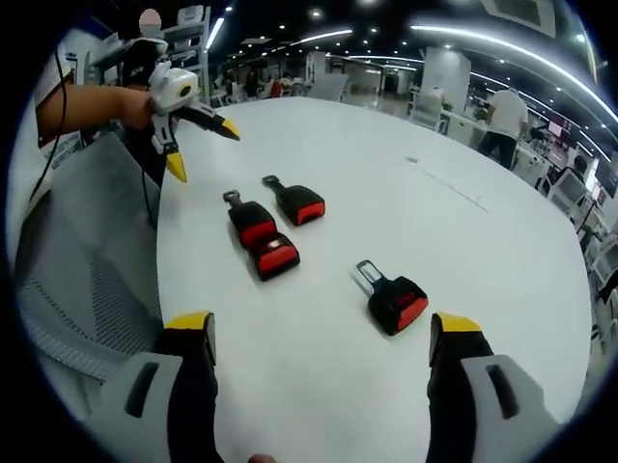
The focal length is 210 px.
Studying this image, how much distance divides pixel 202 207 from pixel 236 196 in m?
0.067

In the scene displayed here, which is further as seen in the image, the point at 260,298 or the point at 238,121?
the point at 238,121

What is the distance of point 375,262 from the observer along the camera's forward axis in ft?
0.813

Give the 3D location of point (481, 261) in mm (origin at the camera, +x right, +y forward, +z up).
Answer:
(268, 248, -49)

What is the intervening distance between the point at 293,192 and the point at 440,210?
28.4cm

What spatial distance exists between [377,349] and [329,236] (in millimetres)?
161

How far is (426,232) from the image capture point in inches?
11.60

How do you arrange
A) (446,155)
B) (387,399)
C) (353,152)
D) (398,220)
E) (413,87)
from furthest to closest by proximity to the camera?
(413,87)
(446,155)
(353,152)
(398,220)
(387,399)

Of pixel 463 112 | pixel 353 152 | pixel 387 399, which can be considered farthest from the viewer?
pixel 463 112

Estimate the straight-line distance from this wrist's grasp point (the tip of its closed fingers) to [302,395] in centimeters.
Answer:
7.8

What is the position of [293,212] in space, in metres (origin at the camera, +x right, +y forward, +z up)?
(-0.030, 0.285, 0.027)

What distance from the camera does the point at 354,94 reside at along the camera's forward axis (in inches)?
166.13

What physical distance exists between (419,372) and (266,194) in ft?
1.145

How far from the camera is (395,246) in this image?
27.1 cm

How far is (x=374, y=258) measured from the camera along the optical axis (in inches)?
9.92

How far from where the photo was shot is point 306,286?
22.0 centimetres

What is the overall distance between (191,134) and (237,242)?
2.737ft

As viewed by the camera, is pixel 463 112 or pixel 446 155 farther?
pixel 463 112

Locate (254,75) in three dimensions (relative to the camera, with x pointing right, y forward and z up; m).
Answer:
(-1.455, 3.736, 3.764)

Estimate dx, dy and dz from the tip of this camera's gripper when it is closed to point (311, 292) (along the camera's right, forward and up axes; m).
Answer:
(-0.008, 0.089, -0.004)

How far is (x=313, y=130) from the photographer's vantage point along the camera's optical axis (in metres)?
0.679

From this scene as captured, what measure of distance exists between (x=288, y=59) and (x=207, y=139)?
4.963m

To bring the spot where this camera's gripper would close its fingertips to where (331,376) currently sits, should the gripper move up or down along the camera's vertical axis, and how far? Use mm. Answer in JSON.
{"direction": "down", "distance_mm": 64}

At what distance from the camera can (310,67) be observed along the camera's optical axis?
3901mm

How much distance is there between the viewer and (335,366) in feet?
0.505

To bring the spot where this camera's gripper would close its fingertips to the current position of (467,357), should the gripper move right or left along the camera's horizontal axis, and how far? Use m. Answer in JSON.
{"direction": "right", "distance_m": 0.051}

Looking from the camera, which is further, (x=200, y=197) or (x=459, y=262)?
(x=200, y=197)
